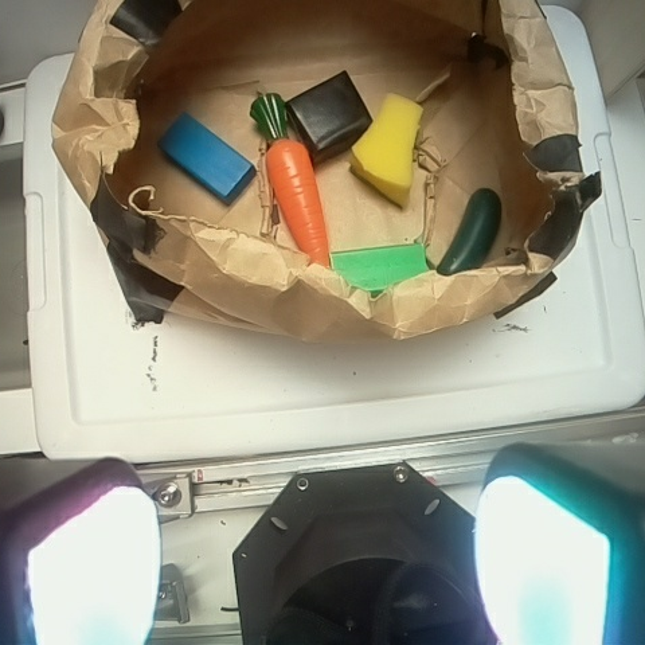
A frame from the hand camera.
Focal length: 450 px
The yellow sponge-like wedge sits 283 mm from the camera.
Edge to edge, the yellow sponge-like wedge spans 37 mm.
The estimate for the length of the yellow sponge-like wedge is 63 mm.
